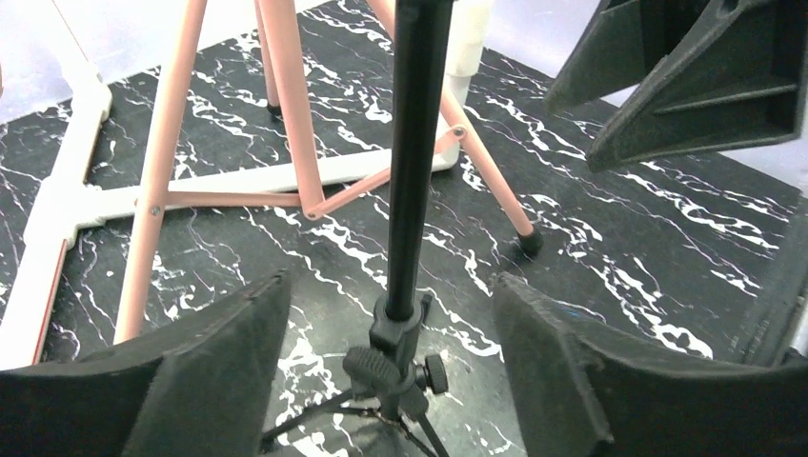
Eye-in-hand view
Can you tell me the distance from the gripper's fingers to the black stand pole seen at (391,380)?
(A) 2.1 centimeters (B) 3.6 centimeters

B

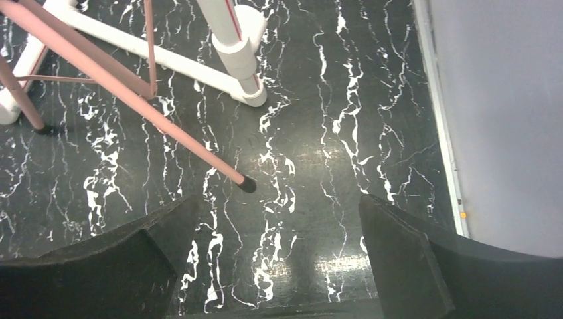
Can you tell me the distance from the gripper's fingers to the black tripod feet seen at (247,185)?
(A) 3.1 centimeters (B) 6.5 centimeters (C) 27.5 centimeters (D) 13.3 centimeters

C

